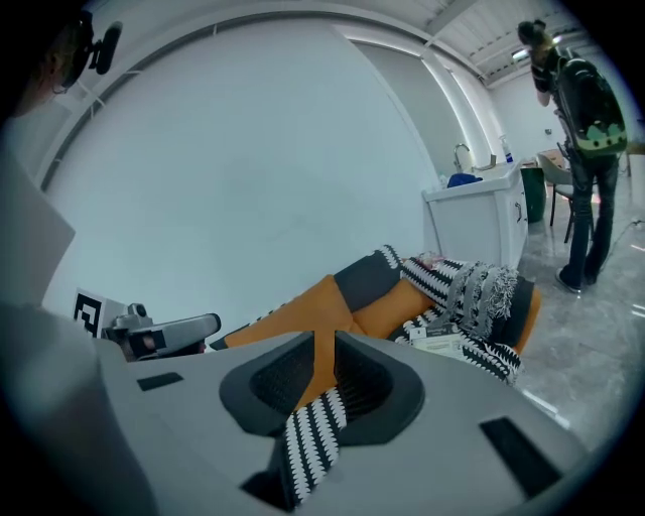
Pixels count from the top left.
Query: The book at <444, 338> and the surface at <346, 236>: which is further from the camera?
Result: The surface at <346, 236> is further away.
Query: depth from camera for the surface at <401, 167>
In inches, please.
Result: About 30.0 inches.
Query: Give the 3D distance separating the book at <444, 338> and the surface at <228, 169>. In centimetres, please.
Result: Straight line: 107.5 centimetres.
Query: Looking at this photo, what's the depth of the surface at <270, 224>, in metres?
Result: That's 0.630 metres.
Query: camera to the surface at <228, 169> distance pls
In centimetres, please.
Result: That's 54.7 centimetres.
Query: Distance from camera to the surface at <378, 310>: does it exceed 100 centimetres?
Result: Nope
